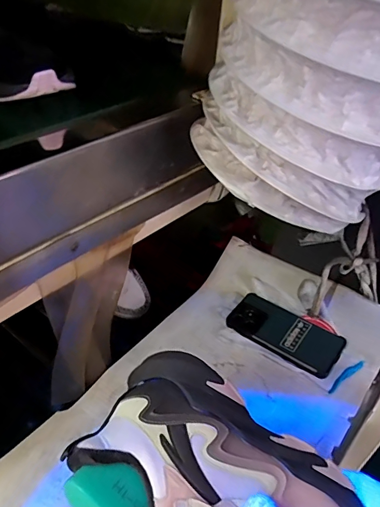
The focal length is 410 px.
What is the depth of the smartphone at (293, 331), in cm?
62.5
